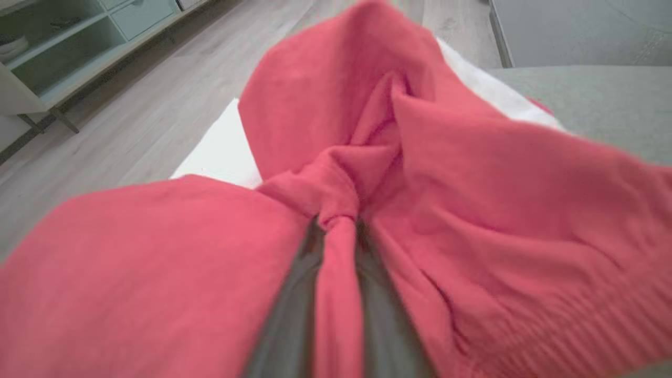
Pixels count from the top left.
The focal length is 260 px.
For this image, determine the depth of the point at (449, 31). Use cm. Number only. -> 109.1
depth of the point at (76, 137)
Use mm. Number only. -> 1197
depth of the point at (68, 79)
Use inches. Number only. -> 46.4
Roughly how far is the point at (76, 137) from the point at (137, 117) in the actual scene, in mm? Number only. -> 337
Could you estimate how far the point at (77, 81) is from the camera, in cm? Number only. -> 116.1
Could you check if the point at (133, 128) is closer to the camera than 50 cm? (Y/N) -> N
